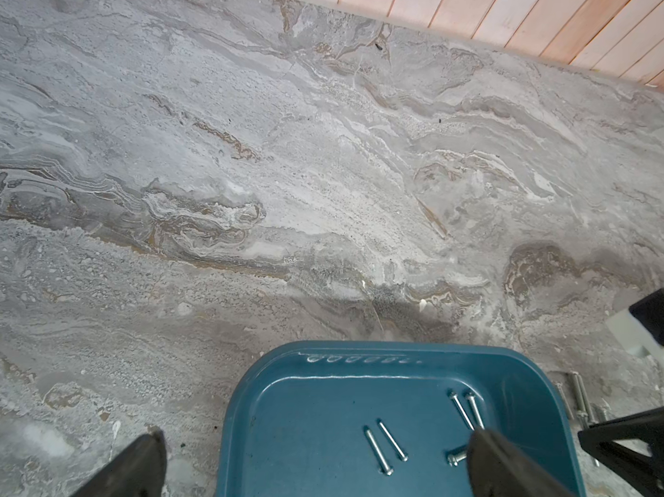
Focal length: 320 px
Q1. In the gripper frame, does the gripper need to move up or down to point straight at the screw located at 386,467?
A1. down

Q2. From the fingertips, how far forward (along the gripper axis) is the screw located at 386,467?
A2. 0.090 meters

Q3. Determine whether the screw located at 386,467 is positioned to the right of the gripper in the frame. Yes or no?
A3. yes

